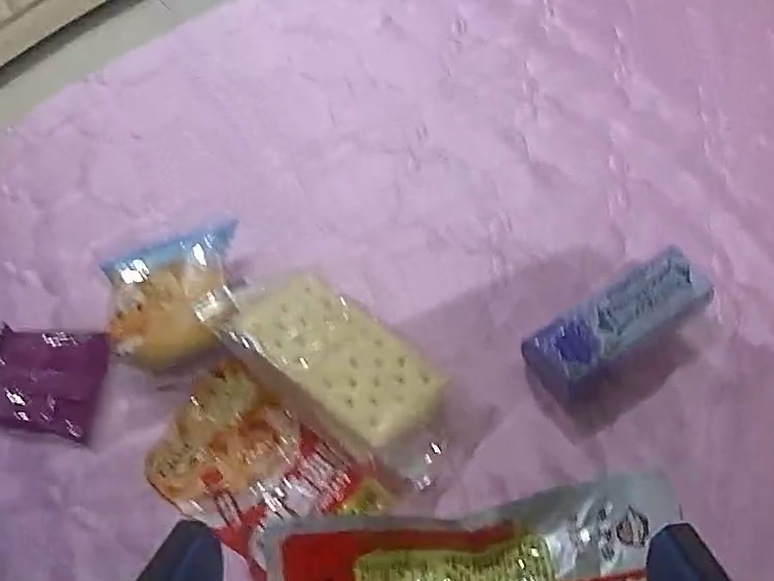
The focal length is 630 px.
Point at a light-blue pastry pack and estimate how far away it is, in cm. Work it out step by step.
Position in the image: (657, 294)
Edges: (598, 293), (637, 351)
Size in pixels = sqrt((637 - 598)^2 + (351 - 293)^2) = 70 px
Real size ≈ 2.6 cm
Depth = focal length * real size / size in pixels = 630 * 2.6 / 70 = 23.4 cm
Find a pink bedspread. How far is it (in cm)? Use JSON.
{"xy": [469, 118], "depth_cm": 30.2}
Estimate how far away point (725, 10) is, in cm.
34.8
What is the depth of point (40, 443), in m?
0.232
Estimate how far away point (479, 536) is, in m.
0.200
